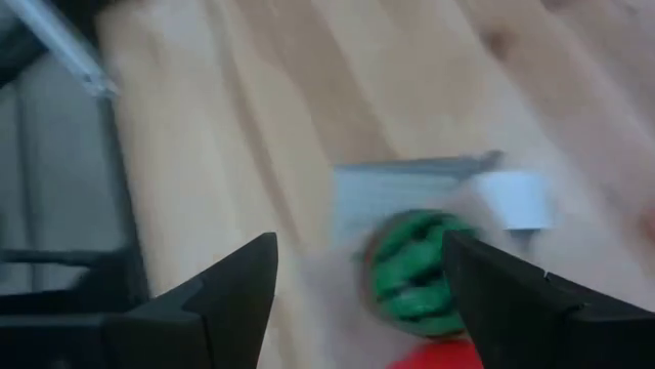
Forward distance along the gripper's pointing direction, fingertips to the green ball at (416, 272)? Around 22 millimetres
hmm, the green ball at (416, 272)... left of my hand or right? Right
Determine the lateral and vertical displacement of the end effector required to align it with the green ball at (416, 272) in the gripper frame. Right by 26 millimetres, then down by 27 millimetres
